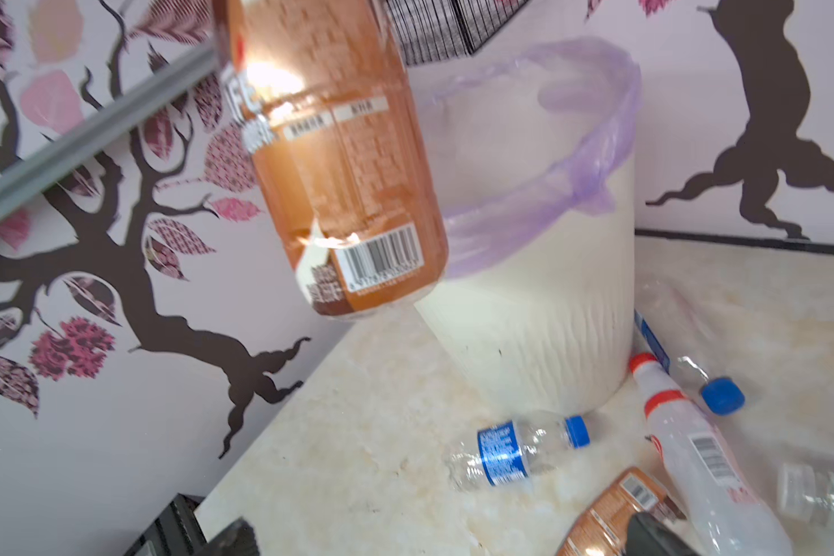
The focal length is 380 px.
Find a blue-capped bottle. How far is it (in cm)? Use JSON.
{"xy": [517, 450], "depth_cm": 39.3}
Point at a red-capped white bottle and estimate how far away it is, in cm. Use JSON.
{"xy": [739, 530], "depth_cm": 28.2}
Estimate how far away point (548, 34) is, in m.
0.513
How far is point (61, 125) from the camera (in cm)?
46.3
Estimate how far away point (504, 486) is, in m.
0.430
